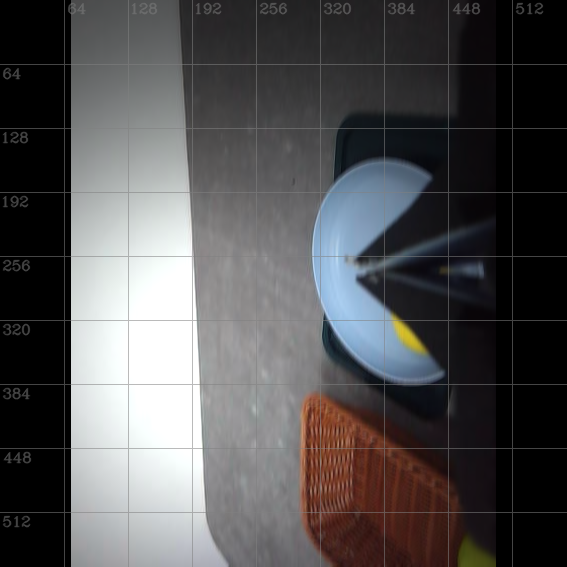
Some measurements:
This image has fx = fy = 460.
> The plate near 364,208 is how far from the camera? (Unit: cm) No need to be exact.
43
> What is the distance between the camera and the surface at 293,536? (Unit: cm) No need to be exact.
70
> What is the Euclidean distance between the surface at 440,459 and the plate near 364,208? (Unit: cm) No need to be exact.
24
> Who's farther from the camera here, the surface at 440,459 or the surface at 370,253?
surface at 440,459
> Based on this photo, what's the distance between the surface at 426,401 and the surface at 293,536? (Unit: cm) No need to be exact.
40
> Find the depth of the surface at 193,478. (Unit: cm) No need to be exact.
95
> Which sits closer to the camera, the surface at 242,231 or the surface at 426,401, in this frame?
surface at 426,401
